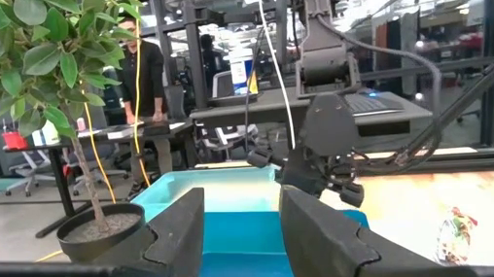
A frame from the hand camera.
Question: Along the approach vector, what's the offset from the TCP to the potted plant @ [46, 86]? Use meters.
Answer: about 0.230 meters

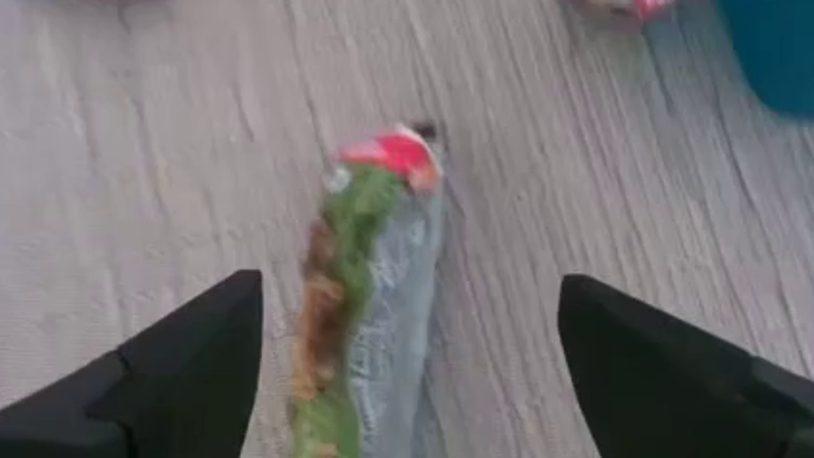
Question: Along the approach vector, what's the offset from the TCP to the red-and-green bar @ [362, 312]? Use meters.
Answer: about 0.034 meters

